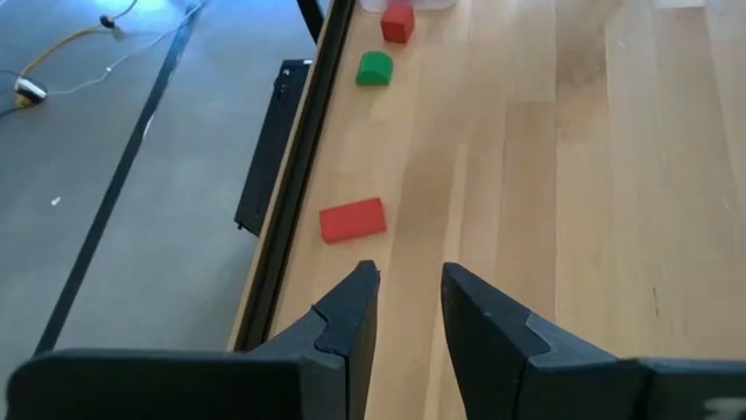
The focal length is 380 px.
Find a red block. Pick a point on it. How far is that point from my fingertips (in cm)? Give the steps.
Where the fingertips would meet: pixel (411, 281), depth ≈ 11.0 cm
Red block: pixel (351, 221), depth ≈ 35.6 cm
Ahead = object depth - fingertip depth = 35.6 - 11.0 = 24.6 cm
Right of the fingertips ≈ -3.4 cm
Down from the fingertips ≈ -1.3 cm
Distance = √(ahead² + right² + down²) = √(24.6² + (-3.4)² + (-1.3)²) = 24.9 cm
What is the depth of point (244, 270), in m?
1.291
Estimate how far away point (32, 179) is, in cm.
167.8
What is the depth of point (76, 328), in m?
1.329
